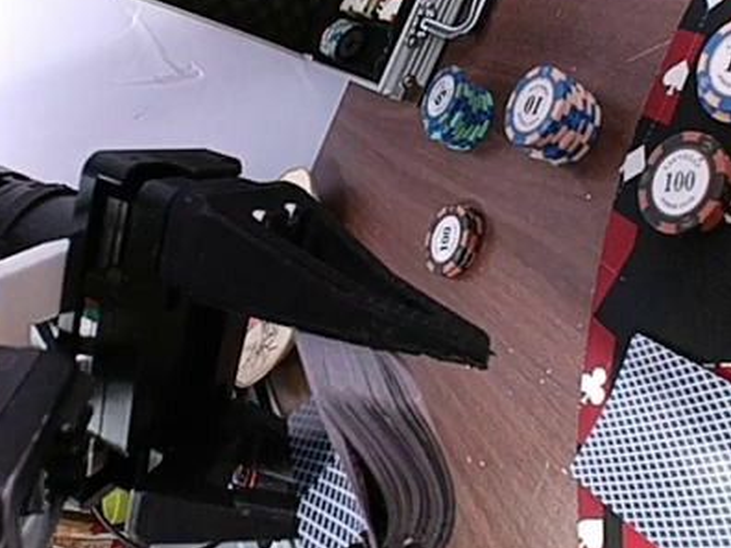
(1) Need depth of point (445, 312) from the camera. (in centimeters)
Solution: roughly 15.7 cm
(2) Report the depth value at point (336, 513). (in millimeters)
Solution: roughly 137 mm
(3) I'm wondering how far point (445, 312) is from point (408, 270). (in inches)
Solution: roughly 9.3 in
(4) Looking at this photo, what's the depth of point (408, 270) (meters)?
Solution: roughly 0.392 m
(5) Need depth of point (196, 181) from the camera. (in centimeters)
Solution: roughly 14.5 cm
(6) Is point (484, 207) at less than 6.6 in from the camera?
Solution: no
